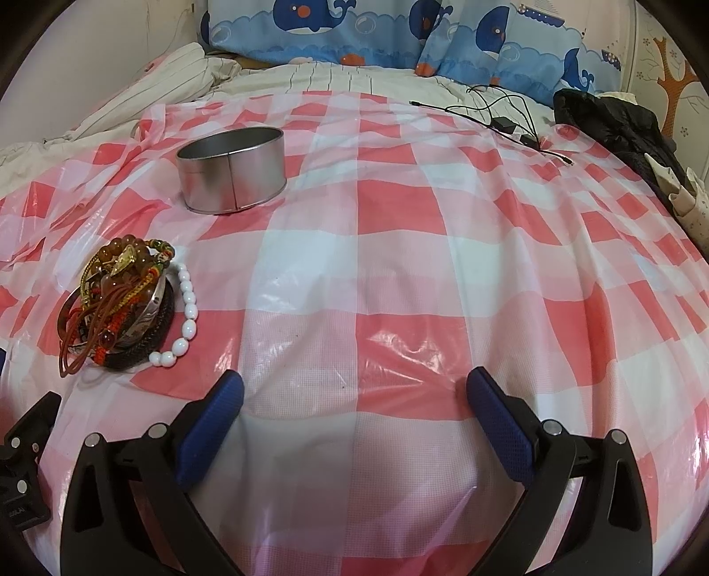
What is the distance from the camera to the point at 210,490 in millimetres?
71

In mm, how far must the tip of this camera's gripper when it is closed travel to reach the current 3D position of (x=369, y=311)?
30

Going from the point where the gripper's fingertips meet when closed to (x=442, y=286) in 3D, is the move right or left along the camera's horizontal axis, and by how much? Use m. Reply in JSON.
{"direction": "right", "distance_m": 0.045}

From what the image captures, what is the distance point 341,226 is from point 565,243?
17.0 centimetres

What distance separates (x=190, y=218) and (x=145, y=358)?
124 millimetres

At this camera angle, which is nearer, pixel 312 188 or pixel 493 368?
pixel 493 368

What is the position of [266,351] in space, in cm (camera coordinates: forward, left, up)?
(11.6, 4.0, -2.4)

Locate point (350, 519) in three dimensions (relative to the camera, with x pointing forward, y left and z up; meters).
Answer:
(0.071, 0.002, -0.076)

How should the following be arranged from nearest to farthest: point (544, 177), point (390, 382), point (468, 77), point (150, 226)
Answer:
point (390, 382)
point (150, 226)
point (544, 177)
point (468, 77)

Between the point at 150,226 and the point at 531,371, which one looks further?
the point at 150,226

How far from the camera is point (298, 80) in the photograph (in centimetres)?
56.1

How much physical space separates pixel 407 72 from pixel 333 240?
0.888 meters

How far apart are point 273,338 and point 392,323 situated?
2.19 inches

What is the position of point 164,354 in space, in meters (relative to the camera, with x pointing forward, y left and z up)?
(0.107, 0.093, -0.028)

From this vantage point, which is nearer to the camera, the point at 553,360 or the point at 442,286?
the point at 553,360

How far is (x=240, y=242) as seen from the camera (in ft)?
0.505

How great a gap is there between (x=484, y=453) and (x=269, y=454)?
0.082 metres

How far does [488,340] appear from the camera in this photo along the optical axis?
12.1 centimetres

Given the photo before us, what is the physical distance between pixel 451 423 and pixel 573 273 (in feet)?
0.440

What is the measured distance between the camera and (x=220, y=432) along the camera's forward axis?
0.263 feet

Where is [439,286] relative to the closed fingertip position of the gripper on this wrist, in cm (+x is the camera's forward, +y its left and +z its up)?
(1.1, -4.3, 4.3)

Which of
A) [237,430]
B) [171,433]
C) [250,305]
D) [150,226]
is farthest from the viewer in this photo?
[150,226]

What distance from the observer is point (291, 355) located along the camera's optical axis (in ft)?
0.377

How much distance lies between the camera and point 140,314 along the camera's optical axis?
100 mm

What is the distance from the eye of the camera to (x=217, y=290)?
5.31 inches

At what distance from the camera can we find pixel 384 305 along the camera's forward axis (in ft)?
0.435

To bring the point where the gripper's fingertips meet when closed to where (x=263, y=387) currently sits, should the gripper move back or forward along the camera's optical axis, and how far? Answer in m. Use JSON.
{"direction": "back", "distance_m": 0.026}
